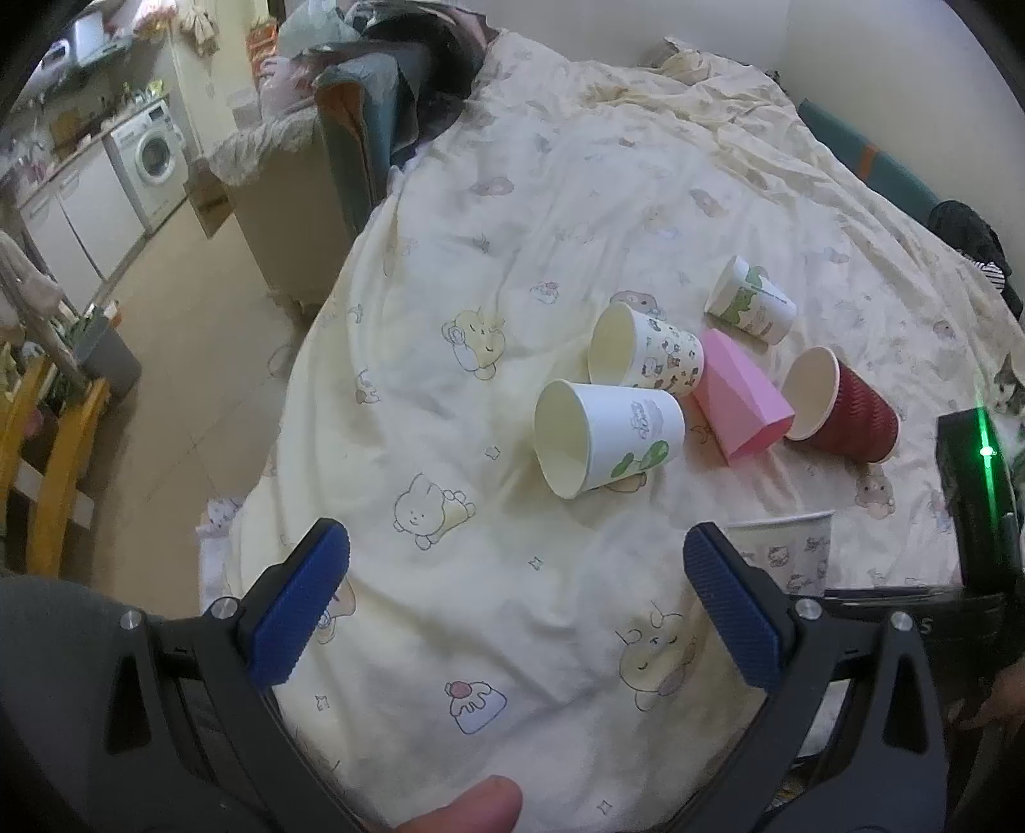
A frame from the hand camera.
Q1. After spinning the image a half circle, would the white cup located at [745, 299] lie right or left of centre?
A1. left

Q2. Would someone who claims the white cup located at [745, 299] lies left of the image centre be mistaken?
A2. yes

